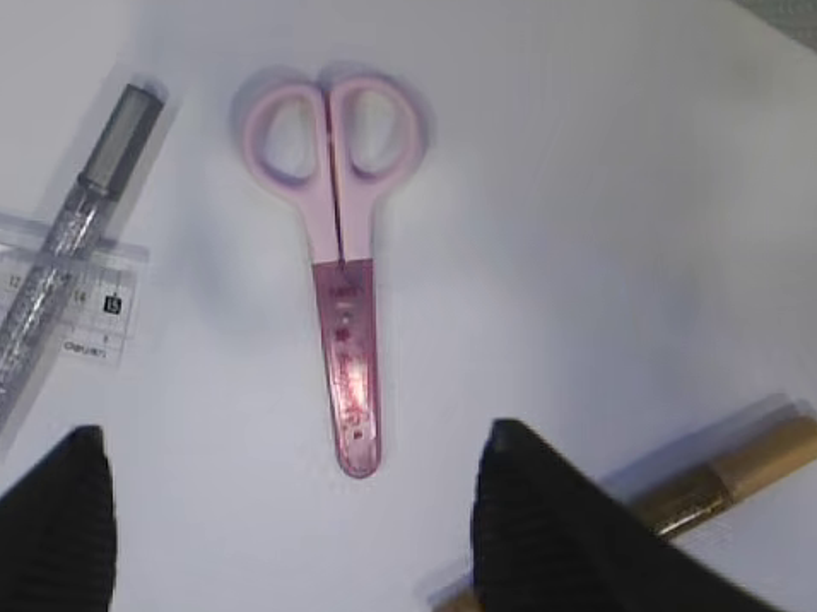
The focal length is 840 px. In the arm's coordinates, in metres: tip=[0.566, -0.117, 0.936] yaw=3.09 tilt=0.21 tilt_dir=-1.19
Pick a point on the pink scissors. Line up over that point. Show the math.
Pink scissors: pixel (337, 243)
Spot straight below the gripper: (322, 249)
Gap right in the image ≈ 0.005 m
Gap up in the image ≈ 0.002 m
Image right, in the arm's axes = (cos(yaw), sin(yaw)) = (cos(3.09), sin(3.09)) = (-0.999, 0.052)
Image up, in the arm's axes = (-sin(yaw), cos(yaw)) = (-0.052, -0.999)
Move = gap right · image right + gap up · image up = 0.005 · (-0.999, 0.052) + 0.002 · (-0.052, -0.999) = (-0.005, -0.002) m
Goal = tip + move = (0.566, -0.117) + (-0.005, -0.002) = (0.561, -0.119) m
Distance to move = √((-0.005)² + (-0.002)²) = 0.005 m
Lined up to begin with (within 0.02 m)? 0.005 < 0.02, so yes
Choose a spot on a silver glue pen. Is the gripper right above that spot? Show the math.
Silver glue pen: pixel (52, 277)
Spot straight below the gripper: (322, 249)
Gap right in the image ≈ -0.081 m
Gap up in the image ≈ -0.007 m
Image right, in the arm's axes = (cos(yaw), sin(yaw)) = (cos(3.09), sin(3.09)) = (-0.999, 0.052)
Image up, in the arm's axes = (-sin(yaw), cos(yaw)) = (-0.052, -0.999)
Move = gap right · image right + gap up · image up = -0.081 · (-0.999, 0.052) + (-0.007) · (-0.052, -0.999) = (0.081, 0.003) m
Goal = tip + move = (0.566, -0.117) + (0.081, 0.003) = (0.647, -0.114) m
Distance to move = √(0.081² + 0.003²) = 0.081 m
Lined up (within 0.02 m)? 0.081 ≥ 0.02, so no
